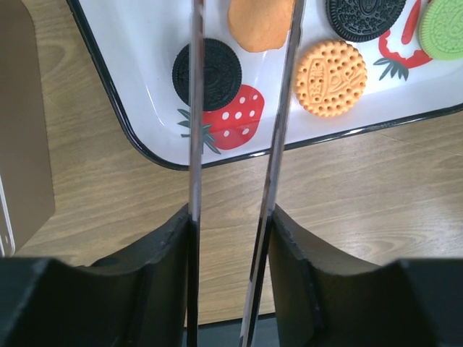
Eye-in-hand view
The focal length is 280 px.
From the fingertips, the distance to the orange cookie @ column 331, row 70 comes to 11.4 cm.
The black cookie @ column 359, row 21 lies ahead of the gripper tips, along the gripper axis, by 9.9 cm.
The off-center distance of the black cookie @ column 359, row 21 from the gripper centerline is 7.8 cm right.
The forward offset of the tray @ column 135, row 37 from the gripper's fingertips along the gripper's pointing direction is 10.6 cm.
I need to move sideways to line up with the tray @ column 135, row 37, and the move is 6.2 cm left.
